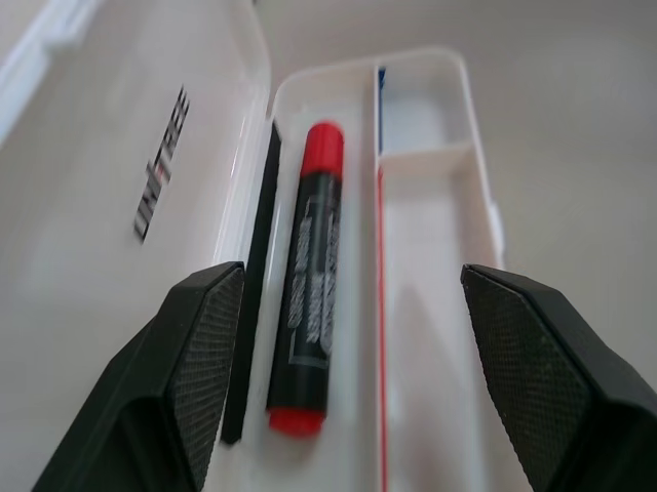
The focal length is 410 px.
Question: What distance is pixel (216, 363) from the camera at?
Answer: 7.9 cm

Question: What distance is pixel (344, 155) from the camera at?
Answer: 17.7 cm

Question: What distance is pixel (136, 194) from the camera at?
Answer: 10.4 cm

